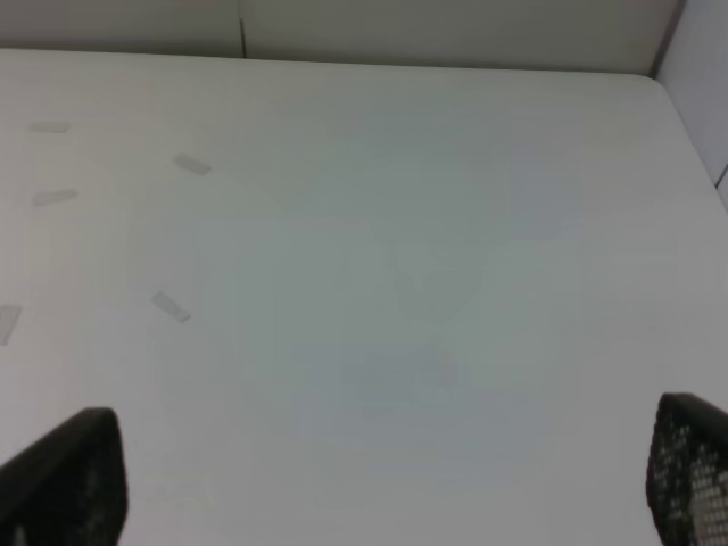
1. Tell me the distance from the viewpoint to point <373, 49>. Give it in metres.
Roughly 0.687 m
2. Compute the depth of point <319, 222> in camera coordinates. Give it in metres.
Roughly 0.535 m
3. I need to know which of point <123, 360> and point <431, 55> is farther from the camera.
Point <431, 55>
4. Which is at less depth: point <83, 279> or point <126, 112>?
Point <83, 279>
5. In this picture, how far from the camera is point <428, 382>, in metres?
Roughly 0.445 m
